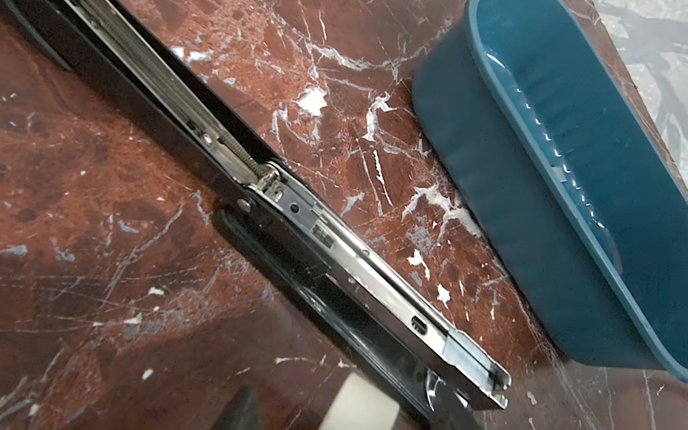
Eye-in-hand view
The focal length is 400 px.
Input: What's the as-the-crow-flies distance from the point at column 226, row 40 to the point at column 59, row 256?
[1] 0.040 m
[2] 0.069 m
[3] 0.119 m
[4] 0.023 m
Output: 3
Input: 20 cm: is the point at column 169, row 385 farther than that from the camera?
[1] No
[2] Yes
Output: 1
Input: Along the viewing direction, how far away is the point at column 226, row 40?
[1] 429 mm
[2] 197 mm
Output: 2
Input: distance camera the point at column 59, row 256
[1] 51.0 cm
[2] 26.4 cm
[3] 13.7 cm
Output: 3
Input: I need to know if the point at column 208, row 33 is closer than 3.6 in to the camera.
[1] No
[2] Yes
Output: 1
